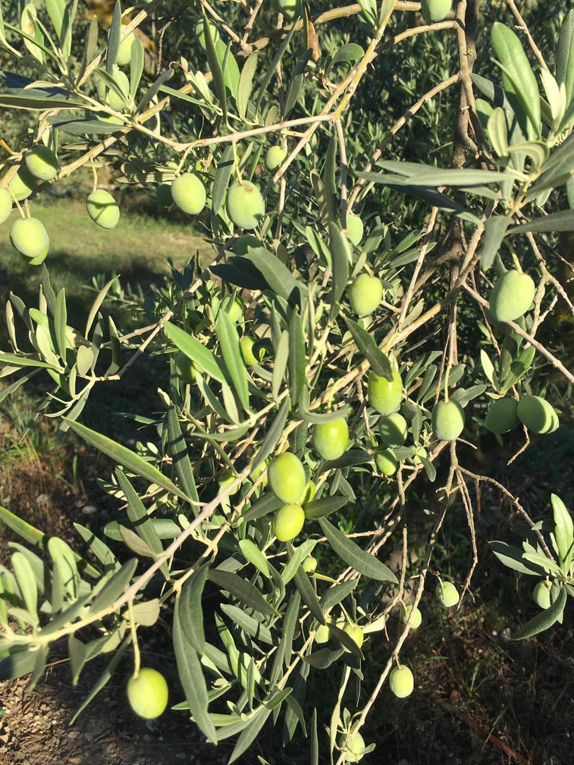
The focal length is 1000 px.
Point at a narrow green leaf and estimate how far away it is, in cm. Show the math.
Location: (191, 678)
Opposite edges: (176, 600), (209, 740)
Apparent size = √((209 − 176)² + (740 − 600)²) = 144 px
Actual size ≈ 6.1 cm
Depth = focal length × actual size ÷ apparent size = 1000 × 6.1 ÷ 144 = 42.4 cm
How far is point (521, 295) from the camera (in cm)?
43.2
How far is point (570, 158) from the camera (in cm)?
40.5
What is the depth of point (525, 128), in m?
0.43
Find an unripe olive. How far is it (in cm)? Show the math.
Location: (287, 477)
Opposite edges: (284, 452), (302, 511)
Apparent size = √((302 − 284)² + (511 − 452)²) = 62 px
Actual size ≈ 2.6 cm
Depth = focal length × actual size ÷ apparent size = 1000 × 2.6 ÷ 62 = 41.9 cm
